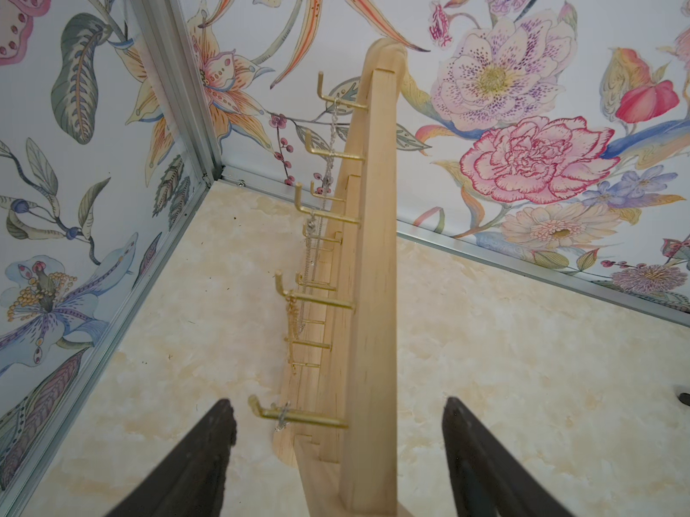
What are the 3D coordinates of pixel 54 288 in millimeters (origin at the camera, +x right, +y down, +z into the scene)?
(-305, 30, 299)

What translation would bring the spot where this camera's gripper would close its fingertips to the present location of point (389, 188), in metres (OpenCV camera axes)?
(0.023, -0.080, 0.043)

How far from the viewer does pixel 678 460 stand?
1.246ft

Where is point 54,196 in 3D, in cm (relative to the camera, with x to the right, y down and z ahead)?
(-28.1, -5.6, 27.4)

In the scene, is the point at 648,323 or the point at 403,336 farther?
the point at 648,323

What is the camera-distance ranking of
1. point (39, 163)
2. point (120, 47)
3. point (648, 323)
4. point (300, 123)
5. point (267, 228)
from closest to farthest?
point (39, 163)
point (120, 47)
point (300, 123)
point (267, 228)
point (648, 323)

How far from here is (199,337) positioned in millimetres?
349

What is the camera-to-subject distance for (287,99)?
368mm

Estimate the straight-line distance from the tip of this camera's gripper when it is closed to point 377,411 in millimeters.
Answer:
12

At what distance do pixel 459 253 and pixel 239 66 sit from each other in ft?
1.305

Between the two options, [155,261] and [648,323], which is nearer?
[155,261]

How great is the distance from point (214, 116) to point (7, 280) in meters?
0.295

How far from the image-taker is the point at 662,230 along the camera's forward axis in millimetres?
381

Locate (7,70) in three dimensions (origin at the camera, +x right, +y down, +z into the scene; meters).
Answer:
(-0.258, -0.135, 0.213)

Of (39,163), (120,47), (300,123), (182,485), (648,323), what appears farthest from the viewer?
(648,323)

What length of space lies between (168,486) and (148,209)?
1.368ft

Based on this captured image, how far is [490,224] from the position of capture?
0.450 m

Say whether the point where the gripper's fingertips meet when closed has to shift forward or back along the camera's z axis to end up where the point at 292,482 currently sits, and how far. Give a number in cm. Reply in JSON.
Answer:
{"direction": "forward", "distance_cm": 20.9}

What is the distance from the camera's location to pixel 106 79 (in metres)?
0.291

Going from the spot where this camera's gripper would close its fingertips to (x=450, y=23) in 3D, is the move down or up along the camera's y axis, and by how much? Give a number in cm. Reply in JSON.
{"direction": "up", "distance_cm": 24.9}

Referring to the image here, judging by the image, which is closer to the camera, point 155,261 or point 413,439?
point 413,439

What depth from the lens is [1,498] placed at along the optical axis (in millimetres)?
284

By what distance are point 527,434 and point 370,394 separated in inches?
14.86

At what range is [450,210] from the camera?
0.448 metres

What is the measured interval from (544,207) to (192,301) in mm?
479

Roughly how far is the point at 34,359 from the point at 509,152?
56.5 centimetres

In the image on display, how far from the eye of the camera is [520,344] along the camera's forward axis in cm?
41.4
